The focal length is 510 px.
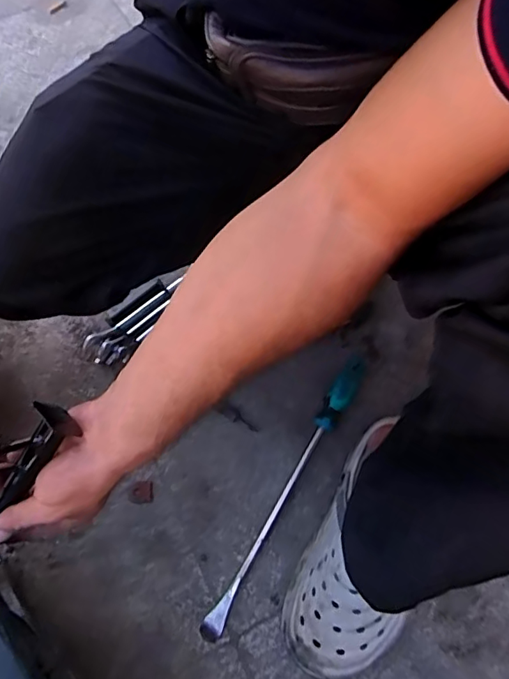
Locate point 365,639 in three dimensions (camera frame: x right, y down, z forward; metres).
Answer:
(0.112, 0.301, 0.534)

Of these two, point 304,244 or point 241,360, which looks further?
point 241,360

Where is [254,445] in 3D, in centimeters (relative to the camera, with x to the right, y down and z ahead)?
(0.0, 13.7, 67.4)

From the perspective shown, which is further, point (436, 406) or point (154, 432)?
point (154, 432)

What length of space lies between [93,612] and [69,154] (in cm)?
49.5

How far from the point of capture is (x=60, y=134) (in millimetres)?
478

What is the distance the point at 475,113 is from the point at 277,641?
0.57 m

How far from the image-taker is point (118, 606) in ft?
1.96

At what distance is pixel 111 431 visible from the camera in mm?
388

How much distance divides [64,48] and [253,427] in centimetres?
86.4

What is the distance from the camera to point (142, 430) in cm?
38.3

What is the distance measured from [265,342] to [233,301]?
3.5 cm

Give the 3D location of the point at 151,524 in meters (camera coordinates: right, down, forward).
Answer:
(-0.126, 0.224, 0.633)

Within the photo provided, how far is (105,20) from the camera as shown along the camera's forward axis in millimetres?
1020

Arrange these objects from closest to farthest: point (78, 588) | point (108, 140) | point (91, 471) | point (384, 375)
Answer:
1. point (91, 471)
2. point (108, 140)
3. point (78, 588)
4. point (384, 375)

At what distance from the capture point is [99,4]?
1039 millimetres

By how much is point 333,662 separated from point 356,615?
0.163 ft

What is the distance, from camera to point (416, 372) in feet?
2.24

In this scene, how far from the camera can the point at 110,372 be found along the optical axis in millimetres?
708

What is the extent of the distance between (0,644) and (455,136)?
45.5 centimetres

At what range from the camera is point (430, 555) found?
1.084ft

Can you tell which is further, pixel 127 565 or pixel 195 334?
pixel 127 565

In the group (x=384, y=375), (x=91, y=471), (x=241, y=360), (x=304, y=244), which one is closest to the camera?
(x=304, y=244)
